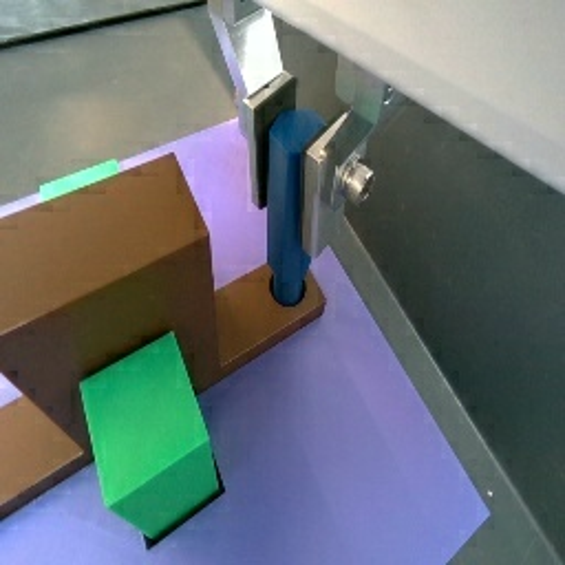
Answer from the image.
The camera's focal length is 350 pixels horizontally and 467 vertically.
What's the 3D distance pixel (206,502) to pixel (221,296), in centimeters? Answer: About 7.1 centimeters.
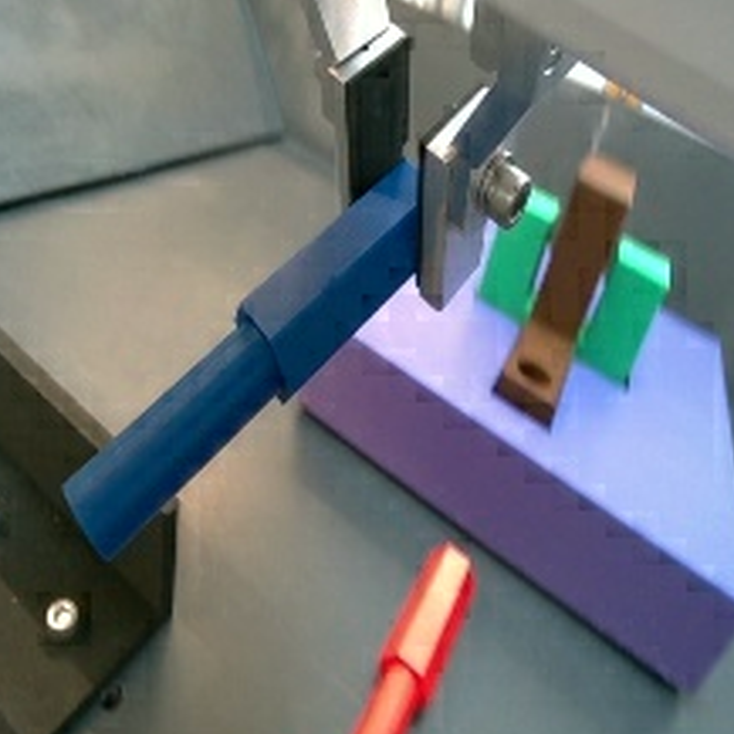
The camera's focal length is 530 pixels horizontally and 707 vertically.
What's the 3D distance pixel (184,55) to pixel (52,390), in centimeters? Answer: About 39.4 centimeters.
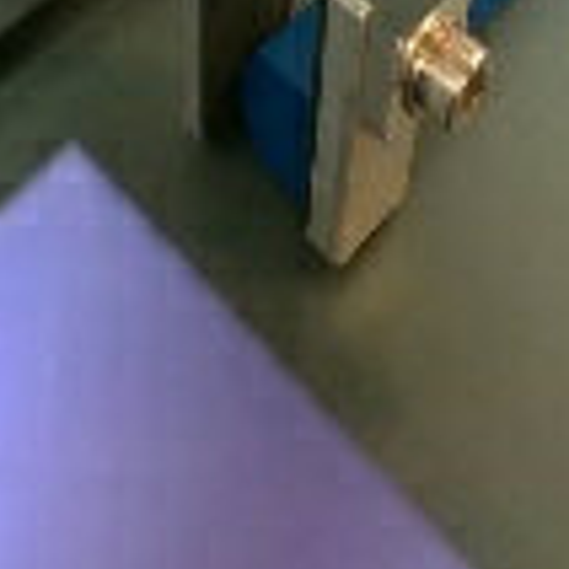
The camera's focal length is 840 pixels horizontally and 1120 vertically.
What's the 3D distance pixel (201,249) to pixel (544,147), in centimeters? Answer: About 6.7 centimeters.
